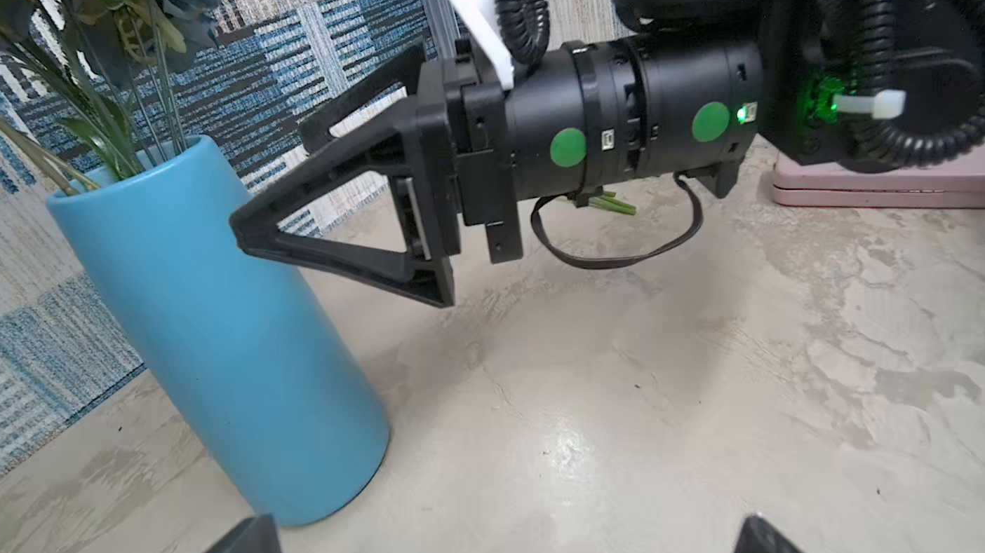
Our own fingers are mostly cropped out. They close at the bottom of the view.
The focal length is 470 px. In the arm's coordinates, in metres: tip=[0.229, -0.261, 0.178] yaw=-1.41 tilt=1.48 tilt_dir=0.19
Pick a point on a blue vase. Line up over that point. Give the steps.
Blue vase: at (226, 324)
Going straight down, the gripper lands: below the picture
Error right in the picture ≈ -0.143 m
Error up in the picture ≈ 0.137 m
Picture right, in the arm's axes = (cos(yaw), sin(yaw)) = (cos(-1.41), sin(-1.41)) = (0.160, -0.987)
Picture up, in the arm's axes = (-sin(yaw), cos(yaw)) = (0.987, 0.160)
Move = error right × picture right + error up × picture up = -0.143 × (0.160, -0.987) + 0.137 × (0.987, 0.160) = (0.112, 0.163) m
Goal = tip + move = (0.229, -0.261) + (0.112, 0.163) = (0.341, -0.098) m
Distance to move = √(0.112² + 0.163²) = 0.198 m
Lined up to begin with (within 0.02 m)? 0.198 ≥ 0.02, so no
